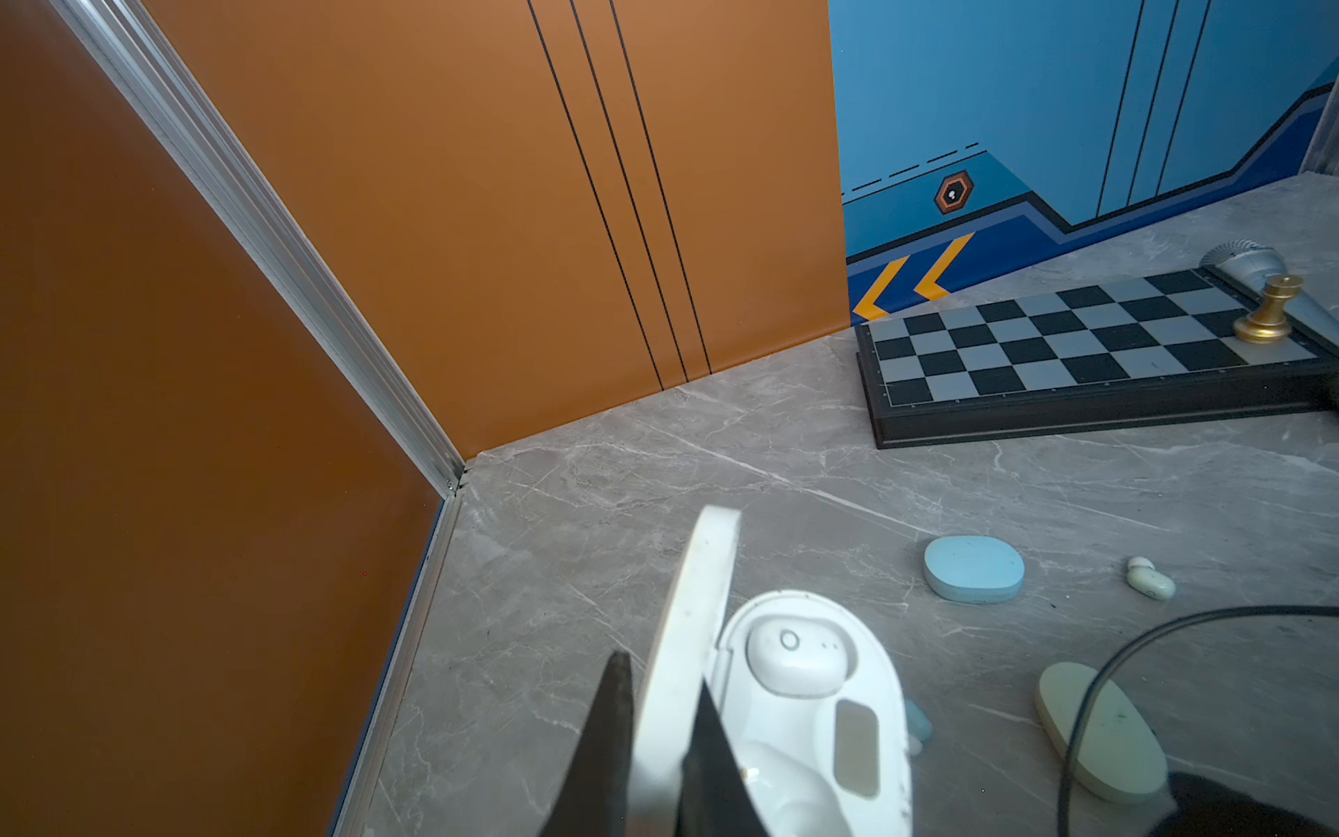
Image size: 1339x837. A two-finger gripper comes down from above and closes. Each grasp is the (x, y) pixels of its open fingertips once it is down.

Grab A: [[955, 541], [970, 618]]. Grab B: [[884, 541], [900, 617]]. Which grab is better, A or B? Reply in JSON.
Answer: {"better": "A", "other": "misses"}

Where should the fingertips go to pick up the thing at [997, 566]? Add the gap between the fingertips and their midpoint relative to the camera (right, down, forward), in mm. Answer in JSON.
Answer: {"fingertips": [[967, 528], [999, 638]], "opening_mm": 83, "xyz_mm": [238, 114, 338]}

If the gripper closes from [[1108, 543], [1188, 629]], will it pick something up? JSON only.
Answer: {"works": true}

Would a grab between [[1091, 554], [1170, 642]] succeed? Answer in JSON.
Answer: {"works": false, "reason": "slips"}

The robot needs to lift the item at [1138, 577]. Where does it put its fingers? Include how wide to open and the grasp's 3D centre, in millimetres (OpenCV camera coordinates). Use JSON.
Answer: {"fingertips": [[1111, 588], [1179, 578]], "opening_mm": 38, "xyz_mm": [323, 106, 307]}

